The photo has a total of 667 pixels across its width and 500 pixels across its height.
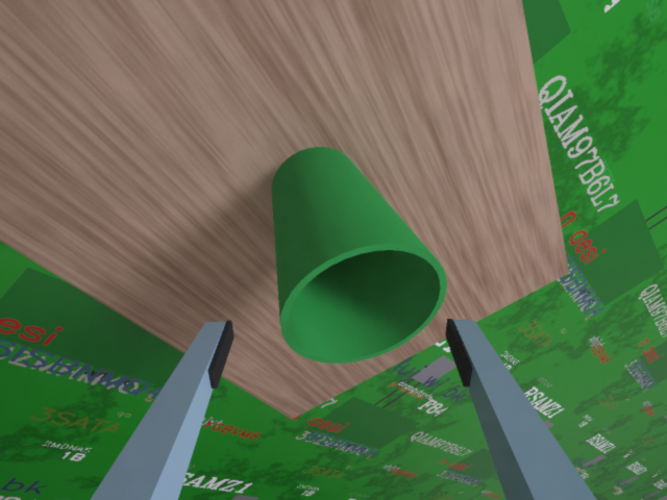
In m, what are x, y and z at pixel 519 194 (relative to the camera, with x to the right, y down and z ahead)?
(0.123, -0.037, 0.289)

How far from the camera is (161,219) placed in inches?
9.15

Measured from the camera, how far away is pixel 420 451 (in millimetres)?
535

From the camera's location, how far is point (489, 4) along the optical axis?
0.203m

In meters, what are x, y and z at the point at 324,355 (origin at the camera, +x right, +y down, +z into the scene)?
(-0.004, 0.046, 0.192)

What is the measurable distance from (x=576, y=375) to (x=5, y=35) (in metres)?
0.575

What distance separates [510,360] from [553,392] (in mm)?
130

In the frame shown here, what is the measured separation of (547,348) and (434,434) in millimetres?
168

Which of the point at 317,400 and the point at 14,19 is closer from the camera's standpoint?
the point at 14,19

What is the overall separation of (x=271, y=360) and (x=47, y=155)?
20.7 centimetres

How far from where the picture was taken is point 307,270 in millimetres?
157

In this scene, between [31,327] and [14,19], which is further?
[31,327]

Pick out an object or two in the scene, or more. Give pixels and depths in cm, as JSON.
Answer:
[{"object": "cup", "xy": [356, 288], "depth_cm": 22.2}]

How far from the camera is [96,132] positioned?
7.69 inches

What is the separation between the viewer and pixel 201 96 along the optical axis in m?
0.197

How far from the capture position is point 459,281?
33.3 centimetres

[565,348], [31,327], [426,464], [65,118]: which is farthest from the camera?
[426,464]

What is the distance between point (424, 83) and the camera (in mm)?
220
